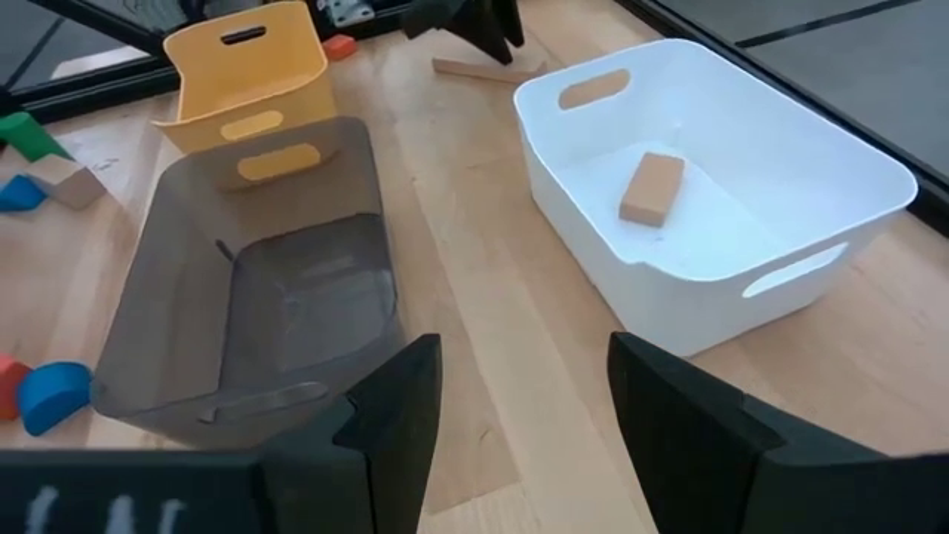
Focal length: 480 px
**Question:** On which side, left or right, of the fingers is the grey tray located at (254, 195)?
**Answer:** left

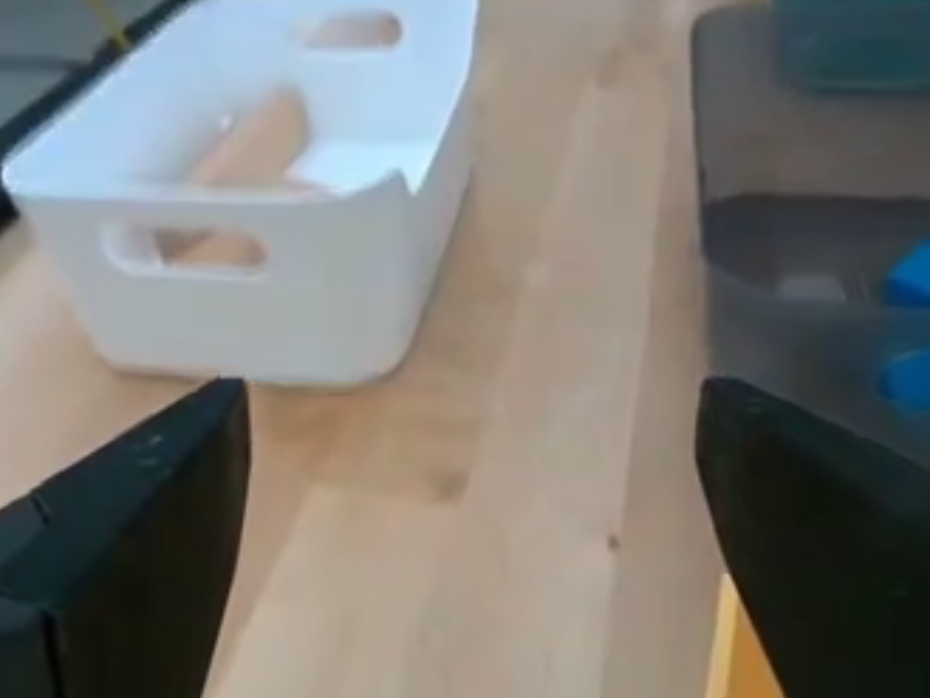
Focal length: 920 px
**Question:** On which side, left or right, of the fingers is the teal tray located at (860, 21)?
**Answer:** right

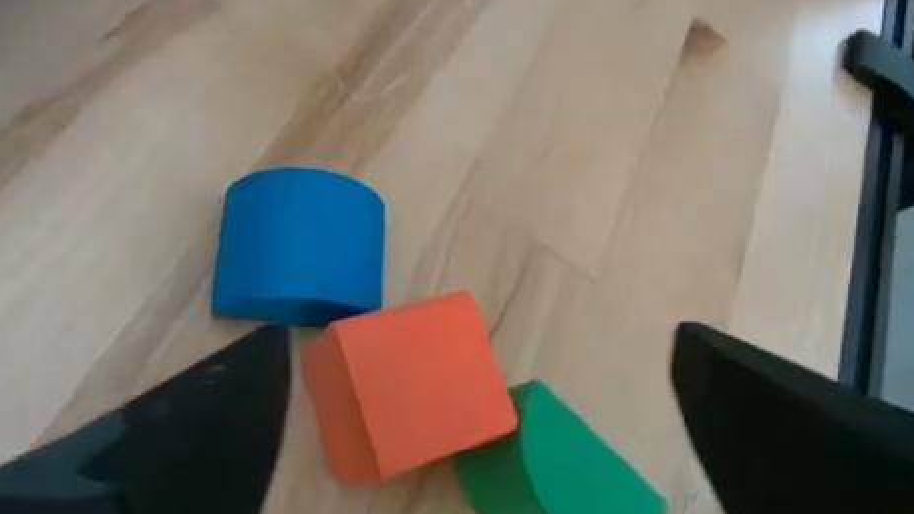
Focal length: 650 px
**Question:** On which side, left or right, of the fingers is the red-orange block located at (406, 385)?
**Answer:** left

